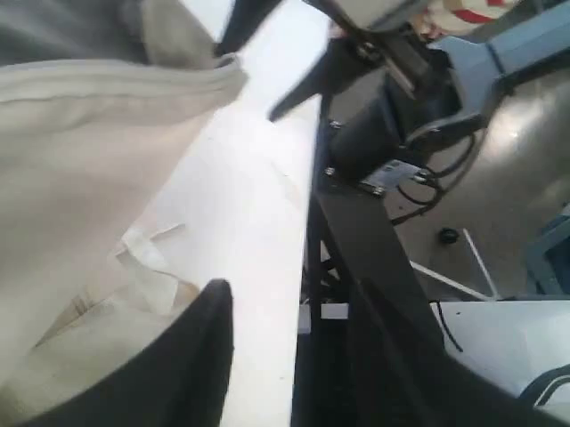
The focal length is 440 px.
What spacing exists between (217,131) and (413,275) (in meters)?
0.325

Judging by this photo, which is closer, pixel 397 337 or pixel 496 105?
pixel 397 337

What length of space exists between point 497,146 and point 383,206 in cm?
203.5

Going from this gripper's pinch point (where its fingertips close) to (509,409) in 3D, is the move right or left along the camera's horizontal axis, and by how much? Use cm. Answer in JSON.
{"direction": "right", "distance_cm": 3.0}

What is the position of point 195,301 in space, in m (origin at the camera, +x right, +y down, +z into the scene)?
(-0.020, 0.025, 0.102)

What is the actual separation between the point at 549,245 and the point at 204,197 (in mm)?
913

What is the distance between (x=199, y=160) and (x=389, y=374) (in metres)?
0.376

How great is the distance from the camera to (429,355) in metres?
0.080

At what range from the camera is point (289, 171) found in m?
0.483

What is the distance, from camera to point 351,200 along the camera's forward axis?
1.675 ft

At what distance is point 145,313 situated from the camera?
11.94 inches

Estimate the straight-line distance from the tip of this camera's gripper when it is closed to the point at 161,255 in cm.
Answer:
26.7

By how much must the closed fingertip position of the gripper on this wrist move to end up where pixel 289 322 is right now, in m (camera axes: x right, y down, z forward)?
(0.003, 0.087, 0.285)

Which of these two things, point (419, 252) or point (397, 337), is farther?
point (419, 252)

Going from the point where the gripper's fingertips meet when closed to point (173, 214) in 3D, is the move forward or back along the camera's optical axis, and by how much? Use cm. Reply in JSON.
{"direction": "forward", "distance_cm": 27.4}

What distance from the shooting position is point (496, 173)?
2.171 meters

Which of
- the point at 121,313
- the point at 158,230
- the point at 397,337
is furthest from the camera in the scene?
the point at 158,230

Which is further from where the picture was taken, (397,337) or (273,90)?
(273,90)

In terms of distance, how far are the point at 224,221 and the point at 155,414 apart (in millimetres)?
357

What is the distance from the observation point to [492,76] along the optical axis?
0.370 meters

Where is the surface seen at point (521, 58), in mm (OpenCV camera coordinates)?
(191, -109, 355)

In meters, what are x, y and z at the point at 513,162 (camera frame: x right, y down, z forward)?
(1.189, -0.162, 2.289)

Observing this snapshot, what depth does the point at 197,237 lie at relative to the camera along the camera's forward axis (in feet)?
1.299

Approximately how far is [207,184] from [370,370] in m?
0.349

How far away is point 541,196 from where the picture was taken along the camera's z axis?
7.387ft

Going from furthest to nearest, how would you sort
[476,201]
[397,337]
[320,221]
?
1. [476,201]
2. [320,221]
3. [397,337]

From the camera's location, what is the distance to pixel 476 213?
1.955 meters
